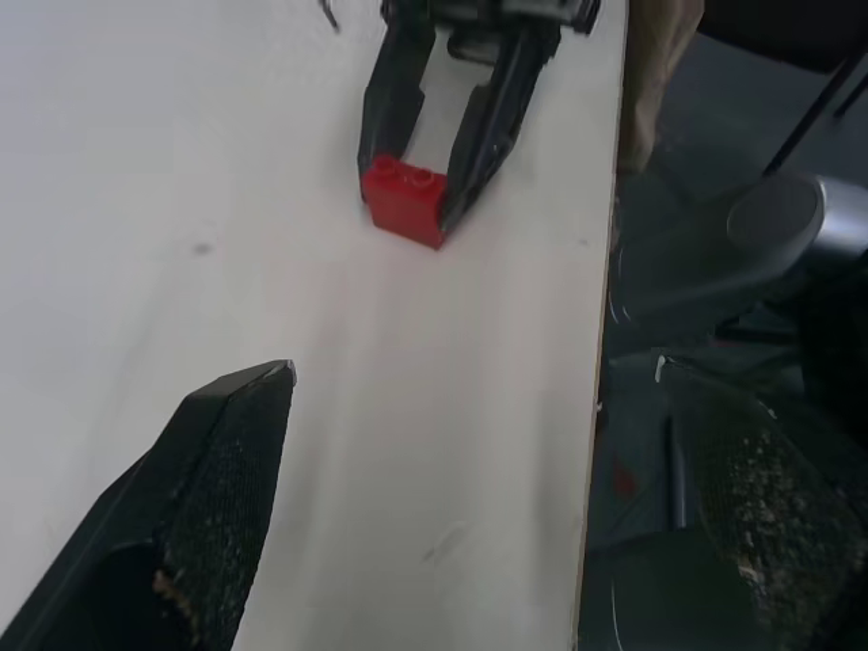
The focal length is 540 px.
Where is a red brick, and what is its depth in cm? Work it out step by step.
Position in the image: (404, 200)
Opposite edges: (360, 185), (440, 212)
Apparent size = √((440 − 360)² + (212 − 185)²) = 84 px
Physical size ≈ 3.5 cm
Depth = focal length × physical size / apparent size = 540 × 3.5 / 84 = 22.5 cm
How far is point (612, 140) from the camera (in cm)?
25.4
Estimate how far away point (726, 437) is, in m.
0.079
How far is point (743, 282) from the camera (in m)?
0.385
